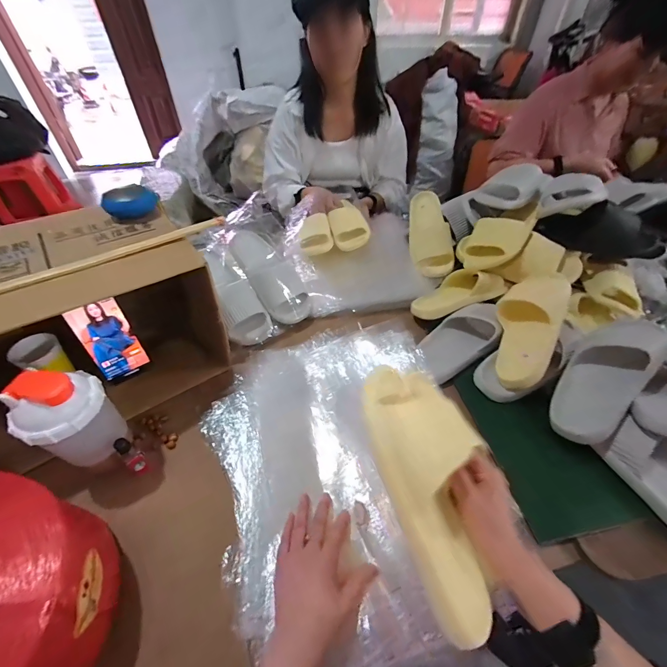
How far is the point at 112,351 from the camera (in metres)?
0.552

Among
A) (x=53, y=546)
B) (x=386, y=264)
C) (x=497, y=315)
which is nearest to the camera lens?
(x=53, y=546)

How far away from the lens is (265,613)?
14.48 inches

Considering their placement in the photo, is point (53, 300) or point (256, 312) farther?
point (256, 312)

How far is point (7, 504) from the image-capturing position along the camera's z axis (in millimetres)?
345

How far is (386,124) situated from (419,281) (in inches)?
23.42

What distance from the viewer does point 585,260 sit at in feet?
2.565

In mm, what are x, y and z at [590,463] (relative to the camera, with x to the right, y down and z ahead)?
(394, 199, 489)

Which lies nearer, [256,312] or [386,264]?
[256,312]

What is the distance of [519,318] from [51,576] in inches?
28.70

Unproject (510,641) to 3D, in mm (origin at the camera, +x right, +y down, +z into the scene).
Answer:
(180, 314, 326)

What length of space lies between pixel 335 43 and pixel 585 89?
0.920m

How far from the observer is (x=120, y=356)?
22.15 inches

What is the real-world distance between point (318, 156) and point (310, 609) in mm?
1128

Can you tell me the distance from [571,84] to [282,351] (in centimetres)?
137.8

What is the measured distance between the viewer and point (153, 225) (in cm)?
53.3

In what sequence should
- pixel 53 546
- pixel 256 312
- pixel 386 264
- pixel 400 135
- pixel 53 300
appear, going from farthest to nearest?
1. pixel 400 135
2. pixel 386 264
3. pixel 256 312
4. pixel 53 300
5. pixel 53 546

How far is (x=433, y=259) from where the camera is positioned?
804 mm

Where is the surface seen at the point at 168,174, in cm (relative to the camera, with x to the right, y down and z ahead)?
(-59.2, -57.0, 114.7)

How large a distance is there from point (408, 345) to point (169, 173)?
1.088 m

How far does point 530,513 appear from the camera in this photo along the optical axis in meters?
0.459

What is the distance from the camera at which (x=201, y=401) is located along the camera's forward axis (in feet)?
1.859

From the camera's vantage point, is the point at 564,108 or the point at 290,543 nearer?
the point at 290,543
